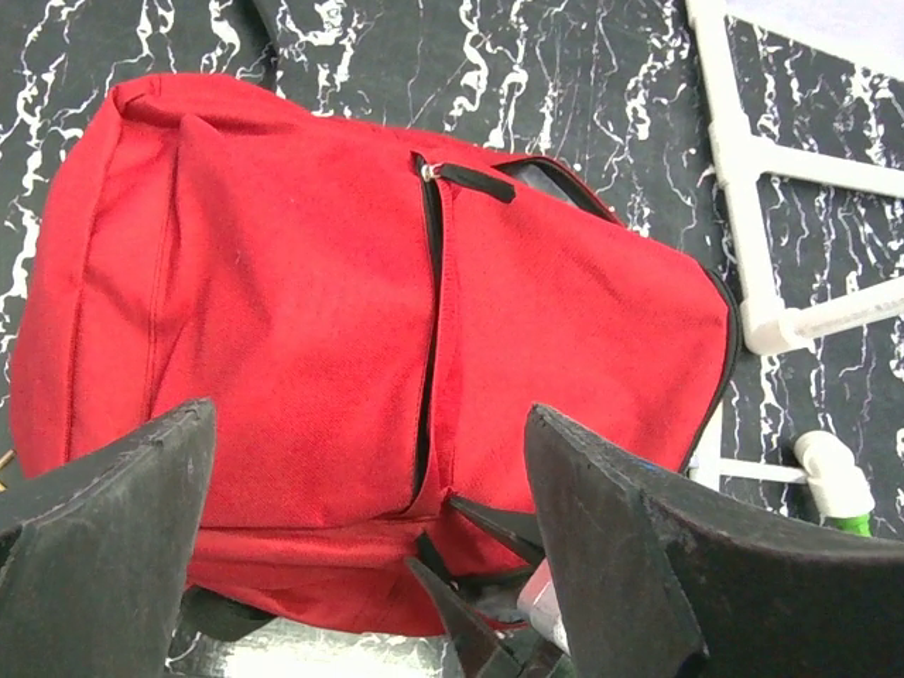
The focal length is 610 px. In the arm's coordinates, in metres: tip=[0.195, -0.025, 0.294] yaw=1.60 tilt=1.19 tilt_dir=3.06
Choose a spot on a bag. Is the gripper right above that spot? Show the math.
Bag: at (283, 281)
Spot straight below the gripper: (282, 477)
Gap right in the image ≈ -0.006 m
Gap up in the image ≈ 0.098 m
Image right, in the arm's axes = (cos(yaw), sin(yaw)) = (cos(1.60), sin(1.60)) = (-0.029, 1.000)
Image up, in the arm's axes = (-sin(yaw), cos(yaw)) = (-1.000, -0.029)
Move = gap right × image right + gap up × image up = -0.006 × (-0.029, 1.000) + 0.098 × (-1.000, -0.029) = (-0.098, -0.009) m
Goal = tip + move = (0.195, -0.025) + (-0.098, -0.009) = (0.097, -0.034) m
Distance to move = √((-0.098)² + (-0.009)²) = 0.098 m
Lined up (within 0.02 m)? 0.098 ≥ 0.02, so no
